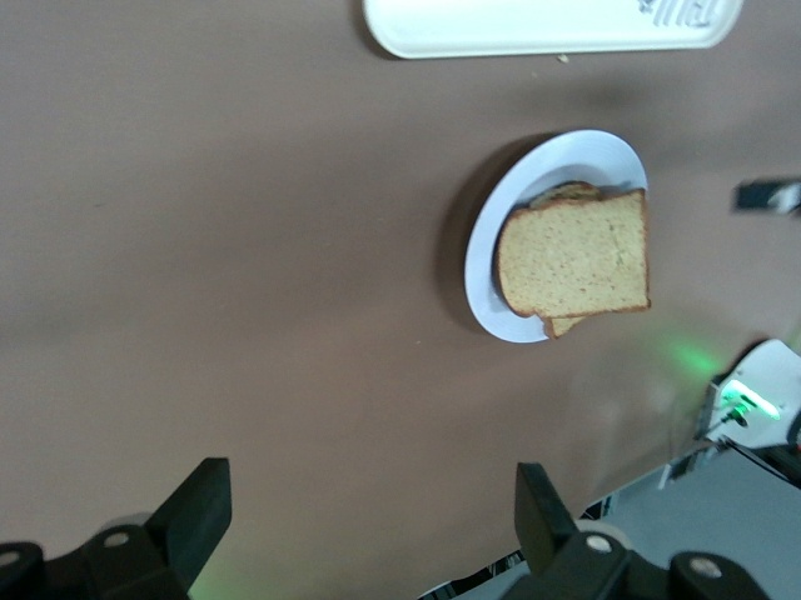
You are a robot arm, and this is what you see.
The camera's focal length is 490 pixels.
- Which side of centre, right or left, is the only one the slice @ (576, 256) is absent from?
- left
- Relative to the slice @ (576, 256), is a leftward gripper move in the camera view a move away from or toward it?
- away from
